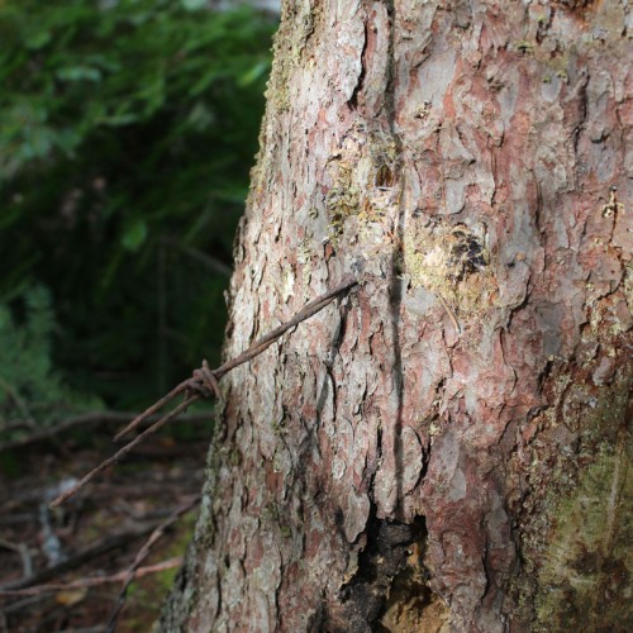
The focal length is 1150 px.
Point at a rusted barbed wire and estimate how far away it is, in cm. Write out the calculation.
Position in the image: (205, 384)
Edge pixels: (51, 503), (352, 275)
Size in the image = sqrt((352 - 51)**2 + (503 - 275)**2) = 378 px
True size ~ 20.0 cm
Depth = focal length * true size / size in the image = 1150 * 20.0 / 378 = 60.8 cm
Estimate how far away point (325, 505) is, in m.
0.598
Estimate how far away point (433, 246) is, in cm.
54.7
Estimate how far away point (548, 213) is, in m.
0.524
